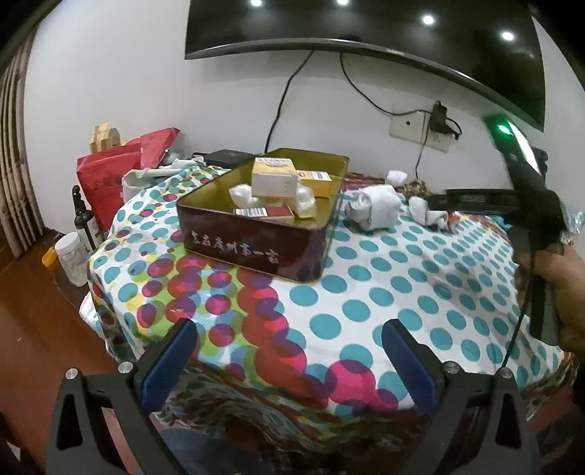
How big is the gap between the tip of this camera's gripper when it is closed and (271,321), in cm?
4.2

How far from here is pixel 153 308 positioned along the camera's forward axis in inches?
6.43

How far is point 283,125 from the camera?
1.684ft

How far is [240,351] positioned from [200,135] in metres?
0.634

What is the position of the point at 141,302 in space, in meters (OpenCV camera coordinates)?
(-0.131, 0.045, 0.167)

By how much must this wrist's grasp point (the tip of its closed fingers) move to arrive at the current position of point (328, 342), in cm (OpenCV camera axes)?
(2.9, 3.1, 2.2)

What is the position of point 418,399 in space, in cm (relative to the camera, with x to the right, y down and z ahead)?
(5.1, 5.7, 6.2)

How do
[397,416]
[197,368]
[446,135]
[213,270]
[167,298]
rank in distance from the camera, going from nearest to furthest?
[397,416]
[197,368]
[167,298]
[213,270]
[446,135]

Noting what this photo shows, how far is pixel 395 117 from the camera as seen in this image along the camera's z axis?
16.94 inches

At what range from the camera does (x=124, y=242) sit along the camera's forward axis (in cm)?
23.7

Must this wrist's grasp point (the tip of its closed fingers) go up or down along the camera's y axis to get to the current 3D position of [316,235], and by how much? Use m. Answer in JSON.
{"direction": "up", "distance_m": 0.048}

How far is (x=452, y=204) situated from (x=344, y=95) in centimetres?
41.7

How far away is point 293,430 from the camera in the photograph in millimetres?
206

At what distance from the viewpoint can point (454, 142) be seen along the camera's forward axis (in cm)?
41.4

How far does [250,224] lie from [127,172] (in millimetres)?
385

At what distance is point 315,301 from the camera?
7.32 inches

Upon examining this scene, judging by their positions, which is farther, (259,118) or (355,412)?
(259,118)

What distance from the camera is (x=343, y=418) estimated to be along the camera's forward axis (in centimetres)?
12.2

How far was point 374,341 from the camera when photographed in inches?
6.03

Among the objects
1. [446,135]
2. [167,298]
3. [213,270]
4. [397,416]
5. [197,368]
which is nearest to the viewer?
[397,416]

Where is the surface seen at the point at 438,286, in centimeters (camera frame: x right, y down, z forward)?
(16.5, 3.8, 20.4)

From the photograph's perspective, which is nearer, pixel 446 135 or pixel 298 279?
pixel 298 279

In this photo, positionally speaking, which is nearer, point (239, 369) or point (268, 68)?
point (239, 369)

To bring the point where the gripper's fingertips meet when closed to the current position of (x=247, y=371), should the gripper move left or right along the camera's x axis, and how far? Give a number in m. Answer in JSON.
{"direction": "left", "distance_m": 0.027}

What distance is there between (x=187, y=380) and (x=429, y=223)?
1.349ft

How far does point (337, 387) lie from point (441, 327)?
0.368ft

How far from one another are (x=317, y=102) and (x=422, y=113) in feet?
0.865
